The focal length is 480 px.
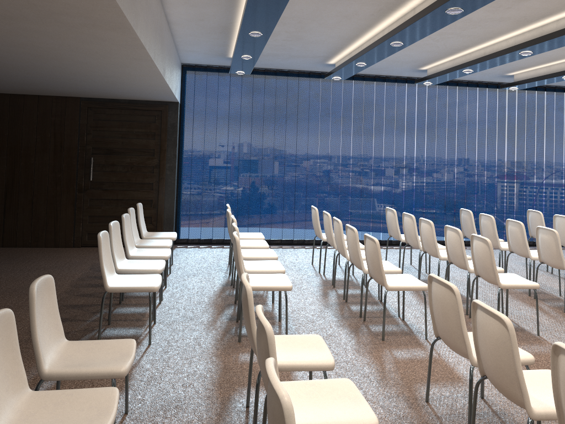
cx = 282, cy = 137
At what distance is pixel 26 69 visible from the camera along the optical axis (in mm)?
5230

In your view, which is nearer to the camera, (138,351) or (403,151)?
(138,351)

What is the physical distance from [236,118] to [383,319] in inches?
195

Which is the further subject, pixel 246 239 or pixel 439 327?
pixel 246 239

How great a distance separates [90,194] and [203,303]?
3689 millimetres

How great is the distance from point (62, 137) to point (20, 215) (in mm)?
1397

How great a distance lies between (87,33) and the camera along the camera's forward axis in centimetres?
349

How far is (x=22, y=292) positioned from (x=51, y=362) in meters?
3.25

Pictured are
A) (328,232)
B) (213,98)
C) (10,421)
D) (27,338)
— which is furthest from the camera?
(213,98)

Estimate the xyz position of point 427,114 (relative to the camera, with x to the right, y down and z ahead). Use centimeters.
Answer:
(272, -43, 907)

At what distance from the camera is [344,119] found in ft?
29.0

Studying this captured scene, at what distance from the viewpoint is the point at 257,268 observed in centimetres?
500

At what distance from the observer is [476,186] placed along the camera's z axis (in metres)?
9.17

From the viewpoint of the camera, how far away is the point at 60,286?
18.6ft

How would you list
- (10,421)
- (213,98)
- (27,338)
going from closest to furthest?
(10,421) → (27,338) → (213,98)

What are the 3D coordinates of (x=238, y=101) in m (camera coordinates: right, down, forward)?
(-0.79, -0.63, 8.57)

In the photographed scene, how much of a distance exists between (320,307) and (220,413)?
2.31 m

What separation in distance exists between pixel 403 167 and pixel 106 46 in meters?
6.43

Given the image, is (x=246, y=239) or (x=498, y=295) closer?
(x=498, y=295)

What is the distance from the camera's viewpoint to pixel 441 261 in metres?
7.73

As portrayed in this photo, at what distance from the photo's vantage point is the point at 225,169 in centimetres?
852

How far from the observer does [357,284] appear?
6.23m

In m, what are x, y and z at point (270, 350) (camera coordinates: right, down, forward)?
(-0.05, 0.92, 2.08)
